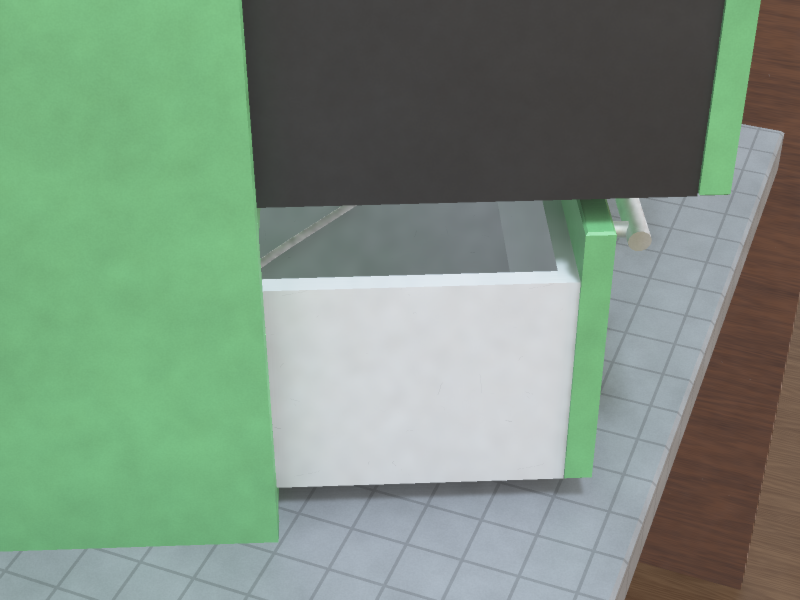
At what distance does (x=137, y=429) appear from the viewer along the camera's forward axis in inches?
23.35

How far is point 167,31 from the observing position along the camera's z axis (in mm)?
489

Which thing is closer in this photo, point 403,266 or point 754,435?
point 403,266

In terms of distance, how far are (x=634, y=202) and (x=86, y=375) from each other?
0.887 ft

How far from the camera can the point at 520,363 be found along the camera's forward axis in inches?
23.94

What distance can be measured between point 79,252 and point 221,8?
112 millimetres

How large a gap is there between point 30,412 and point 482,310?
0.183 meters

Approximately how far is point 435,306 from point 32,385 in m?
0.161

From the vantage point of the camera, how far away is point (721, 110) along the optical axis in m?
0.538

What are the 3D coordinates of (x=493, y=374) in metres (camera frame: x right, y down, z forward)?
(0.039, 0.031, 0.611)

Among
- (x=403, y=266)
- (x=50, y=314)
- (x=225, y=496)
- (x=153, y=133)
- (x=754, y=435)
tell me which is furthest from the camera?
(x=754, y=435)

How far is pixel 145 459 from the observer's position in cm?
60.3

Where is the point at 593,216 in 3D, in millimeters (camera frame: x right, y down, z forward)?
(75, -33, 578)

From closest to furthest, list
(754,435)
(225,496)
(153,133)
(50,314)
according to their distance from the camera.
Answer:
(153,133), (50,314), (225,496), (754,435)

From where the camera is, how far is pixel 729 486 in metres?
1.540

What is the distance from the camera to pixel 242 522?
2.057 ft

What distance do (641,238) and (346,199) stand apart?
177 mm

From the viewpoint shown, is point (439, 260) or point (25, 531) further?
point (439, 260)

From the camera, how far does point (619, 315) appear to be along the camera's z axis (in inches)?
30.00

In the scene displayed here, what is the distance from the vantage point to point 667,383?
2.358ft

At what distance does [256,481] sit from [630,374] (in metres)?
0.209

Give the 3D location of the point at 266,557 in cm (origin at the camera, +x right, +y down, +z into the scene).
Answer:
(-5.7, 10.9, 62.8)

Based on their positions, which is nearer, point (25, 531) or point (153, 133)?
point (153, 133)
